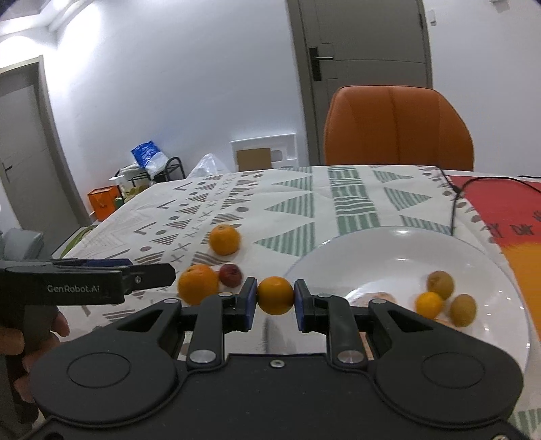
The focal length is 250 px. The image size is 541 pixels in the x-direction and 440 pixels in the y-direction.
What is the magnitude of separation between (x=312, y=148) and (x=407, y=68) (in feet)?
2.835

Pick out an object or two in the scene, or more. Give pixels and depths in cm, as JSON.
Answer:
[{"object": "white plate", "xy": [398, 250], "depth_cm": 22.2}, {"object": "small orange", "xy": [275, 295], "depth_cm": 12.1}]

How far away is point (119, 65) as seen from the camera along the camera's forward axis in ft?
4.797

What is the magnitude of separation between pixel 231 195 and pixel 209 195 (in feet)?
0.163

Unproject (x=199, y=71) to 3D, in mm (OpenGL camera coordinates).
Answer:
(-545, 1056, -1468)

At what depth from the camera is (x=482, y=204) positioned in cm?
31.0

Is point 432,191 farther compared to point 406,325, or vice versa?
point 432,191

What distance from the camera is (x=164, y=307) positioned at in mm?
81

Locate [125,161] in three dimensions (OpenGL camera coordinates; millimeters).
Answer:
(-1382, 559, -1953)

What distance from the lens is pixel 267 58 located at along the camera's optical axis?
1.371 metres

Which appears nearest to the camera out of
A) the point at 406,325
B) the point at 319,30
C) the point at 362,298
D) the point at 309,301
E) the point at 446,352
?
the point at 446,352

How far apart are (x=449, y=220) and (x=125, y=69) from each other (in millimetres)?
2269

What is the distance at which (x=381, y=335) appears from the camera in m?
0.070

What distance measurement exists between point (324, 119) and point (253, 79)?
0.541 m

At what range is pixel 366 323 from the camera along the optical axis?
0.273ft

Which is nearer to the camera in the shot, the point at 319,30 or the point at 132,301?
the point at 132,301

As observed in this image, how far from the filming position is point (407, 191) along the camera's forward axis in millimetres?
359

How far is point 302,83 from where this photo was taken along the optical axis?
142.7cm
